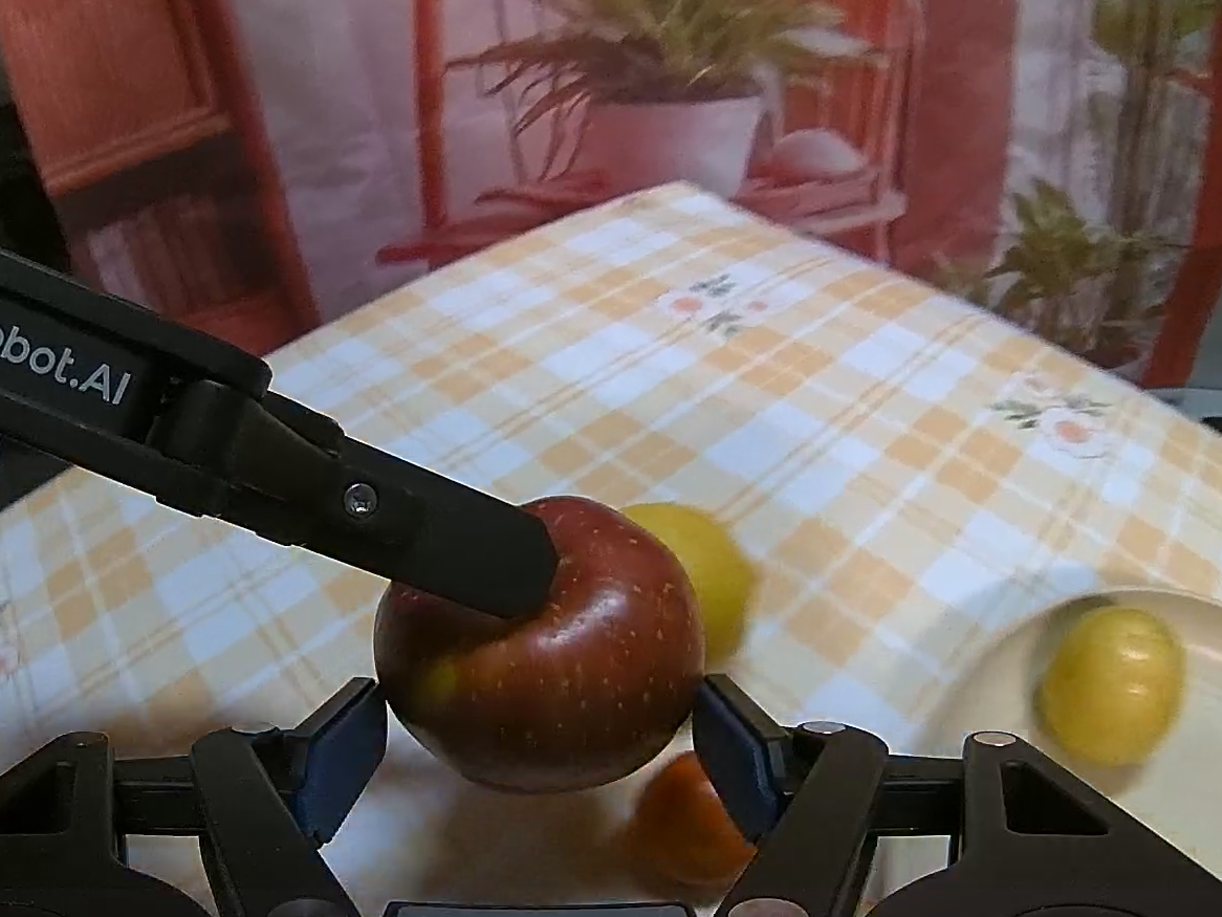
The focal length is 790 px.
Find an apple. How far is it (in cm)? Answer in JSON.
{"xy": [566, 698], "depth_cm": 12.2}
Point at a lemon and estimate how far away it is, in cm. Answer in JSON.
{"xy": [1108, 698], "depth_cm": 16.8}
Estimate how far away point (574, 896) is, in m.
0.191
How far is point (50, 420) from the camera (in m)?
0.071
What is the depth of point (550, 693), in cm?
12.1
